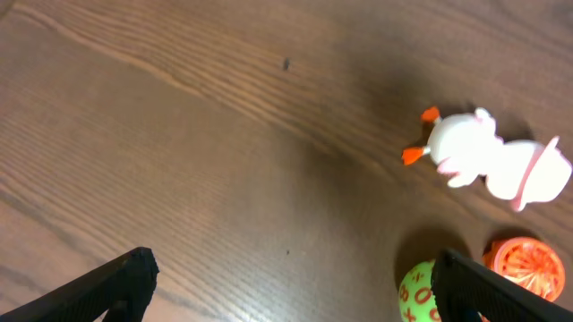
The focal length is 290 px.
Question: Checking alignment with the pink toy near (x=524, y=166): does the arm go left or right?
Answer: right

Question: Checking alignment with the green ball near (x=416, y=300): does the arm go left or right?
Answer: right

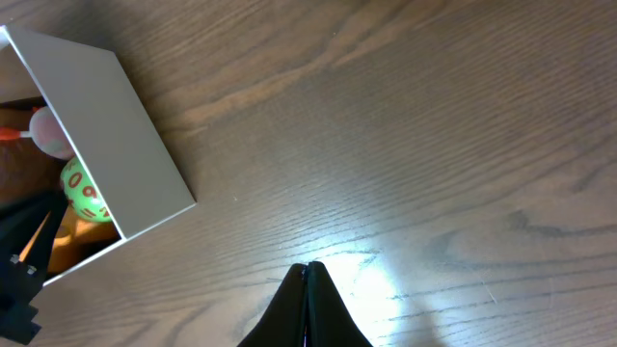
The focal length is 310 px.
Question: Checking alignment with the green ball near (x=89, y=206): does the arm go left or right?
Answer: left

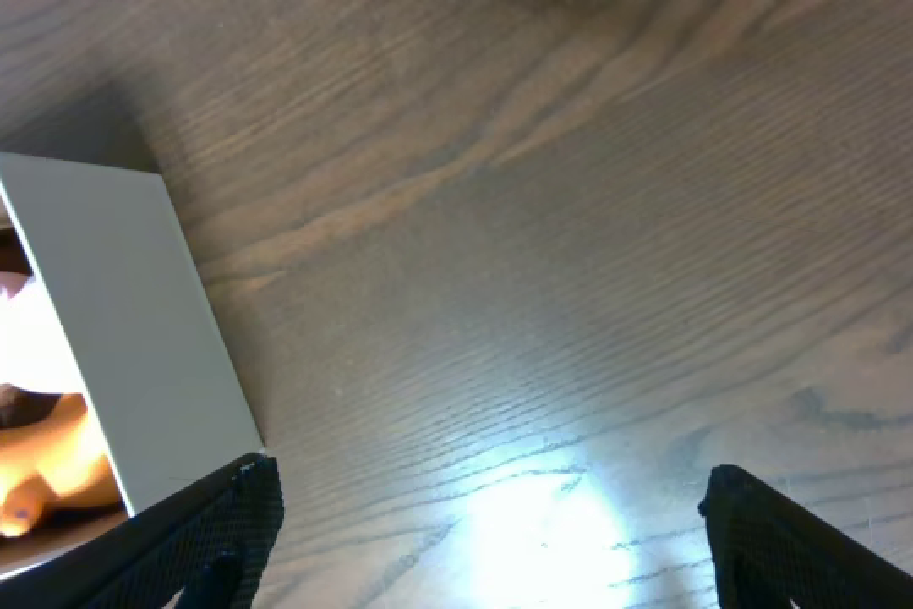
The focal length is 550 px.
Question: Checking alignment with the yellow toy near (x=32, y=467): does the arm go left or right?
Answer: left

